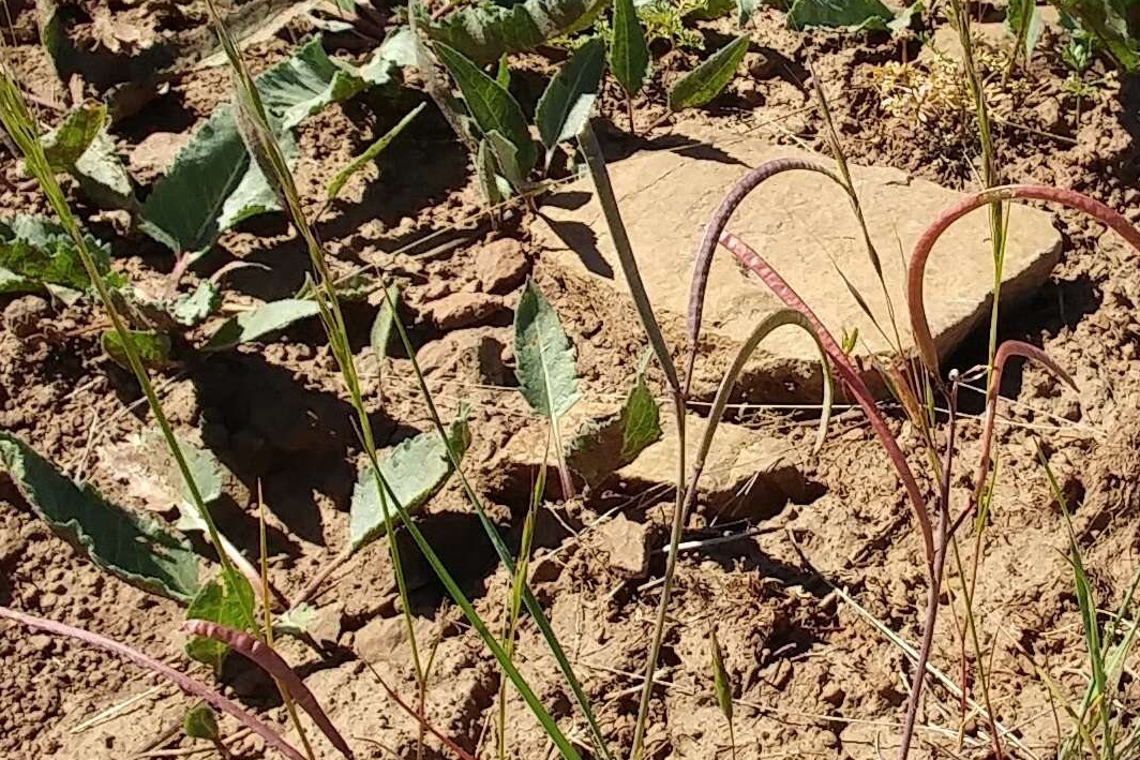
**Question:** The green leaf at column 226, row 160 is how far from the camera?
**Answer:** 62.8 centimetres

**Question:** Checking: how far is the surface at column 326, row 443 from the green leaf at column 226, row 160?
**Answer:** 8.8 centimetres

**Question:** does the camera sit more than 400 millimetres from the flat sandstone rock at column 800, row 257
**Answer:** yes

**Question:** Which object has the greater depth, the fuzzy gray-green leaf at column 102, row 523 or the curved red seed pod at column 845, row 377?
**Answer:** the fuzzy gray-green leaf

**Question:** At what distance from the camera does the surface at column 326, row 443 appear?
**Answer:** 59.2 centimetres

